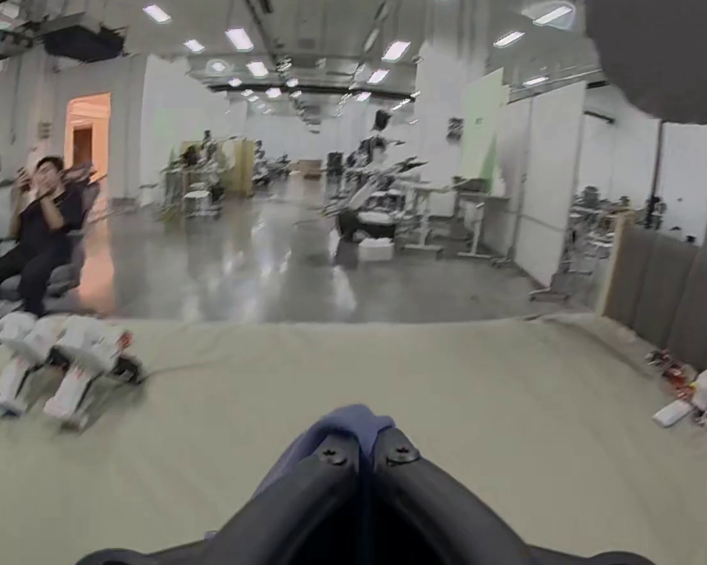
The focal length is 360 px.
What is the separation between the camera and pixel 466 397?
738mm

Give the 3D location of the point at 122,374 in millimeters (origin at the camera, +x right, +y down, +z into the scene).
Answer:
(-499, 201, 669)

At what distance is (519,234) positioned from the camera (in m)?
3.410

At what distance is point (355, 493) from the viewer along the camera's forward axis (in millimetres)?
83

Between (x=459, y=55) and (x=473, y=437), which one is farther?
(x=459, y=55)

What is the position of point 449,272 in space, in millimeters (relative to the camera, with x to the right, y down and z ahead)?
(896, -91, 3311)

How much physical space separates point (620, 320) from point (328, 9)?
286.42 inches

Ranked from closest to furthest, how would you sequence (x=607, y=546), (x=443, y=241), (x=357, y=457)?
(x=357, y=457) < (x=607, y=546) < (x=443, y=241)

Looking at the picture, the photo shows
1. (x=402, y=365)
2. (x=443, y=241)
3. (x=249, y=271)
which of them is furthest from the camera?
(x=443, y=241)

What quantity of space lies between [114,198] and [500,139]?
254.71 inches

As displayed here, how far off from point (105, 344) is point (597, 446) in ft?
3.264

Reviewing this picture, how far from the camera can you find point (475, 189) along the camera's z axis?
3701mm

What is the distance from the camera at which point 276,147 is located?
21.794 feet

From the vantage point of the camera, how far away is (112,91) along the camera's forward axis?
16.853 feet

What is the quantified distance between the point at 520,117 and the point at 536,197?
97.0cm

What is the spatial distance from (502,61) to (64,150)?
8484 millimetres

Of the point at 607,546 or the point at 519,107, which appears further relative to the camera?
the point at 519,107

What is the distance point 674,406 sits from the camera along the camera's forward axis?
60.9 centimetres

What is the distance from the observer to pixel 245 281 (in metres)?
2.839

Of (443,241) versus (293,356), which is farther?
(443,241)

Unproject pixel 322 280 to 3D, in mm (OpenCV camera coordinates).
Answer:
(-251, -18, 2950)

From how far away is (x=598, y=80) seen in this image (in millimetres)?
6057

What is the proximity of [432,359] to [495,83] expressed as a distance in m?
3.703
